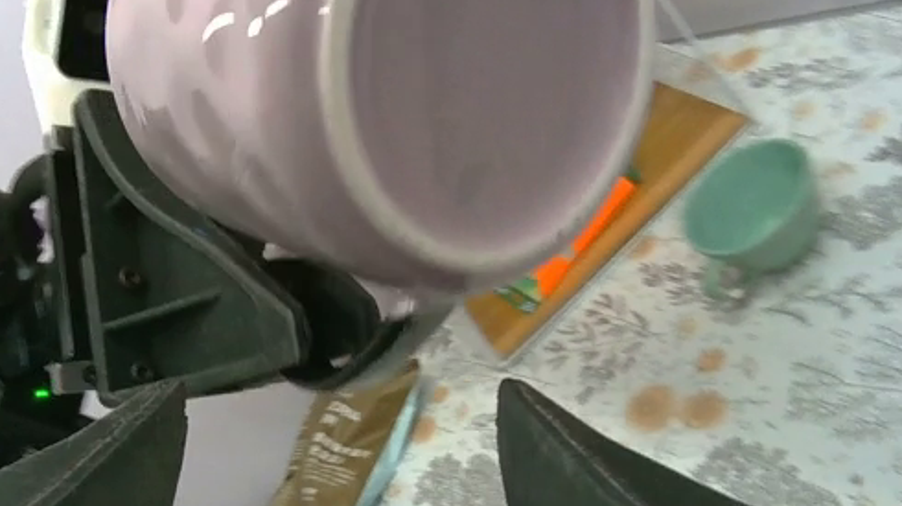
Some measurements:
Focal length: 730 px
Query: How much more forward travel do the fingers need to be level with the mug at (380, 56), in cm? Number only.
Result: 1.4
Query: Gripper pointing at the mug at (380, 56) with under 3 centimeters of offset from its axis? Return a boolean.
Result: false
